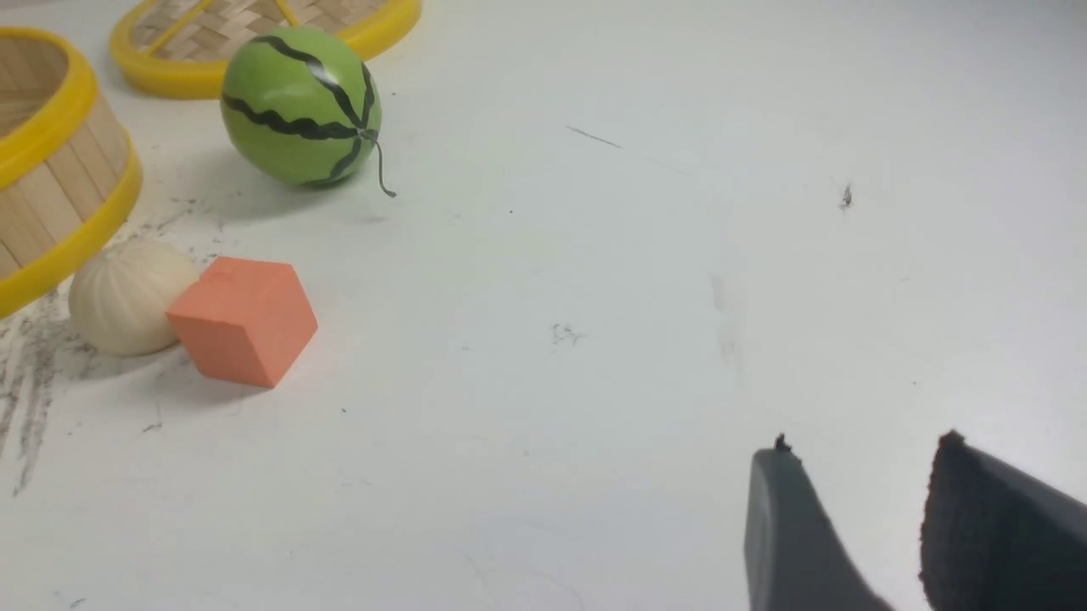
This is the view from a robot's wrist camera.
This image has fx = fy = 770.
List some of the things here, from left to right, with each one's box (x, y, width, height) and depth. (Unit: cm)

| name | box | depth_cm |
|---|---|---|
| bamboo steamer basket | [0, 27, 143, 291] | 37.1 |
| orange cube | [166, 257, 152, 131] | 28.7 |
| green striped watermelon | [220, 27, 175, 169] | 36.4 |

